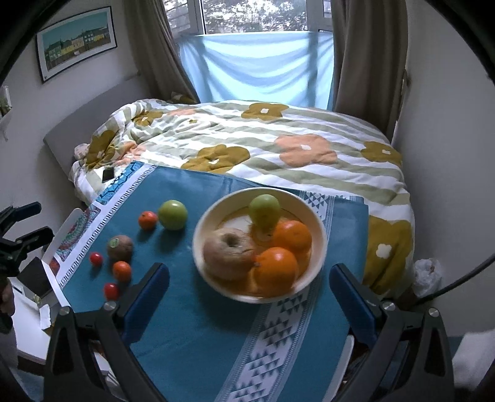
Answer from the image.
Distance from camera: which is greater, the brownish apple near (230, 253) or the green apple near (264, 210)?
the green apple
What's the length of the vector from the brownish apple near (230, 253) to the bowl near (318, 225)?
14.4 cm
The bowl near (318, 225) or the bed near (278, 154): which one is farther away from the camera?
the bed
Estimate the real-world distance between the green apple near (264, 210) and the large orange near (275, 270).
10.4 cm
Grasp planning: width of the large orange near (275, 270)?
5.4 cm
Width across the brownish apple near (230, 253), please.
6.8 cm
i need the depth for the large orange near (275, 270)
20.7 cm
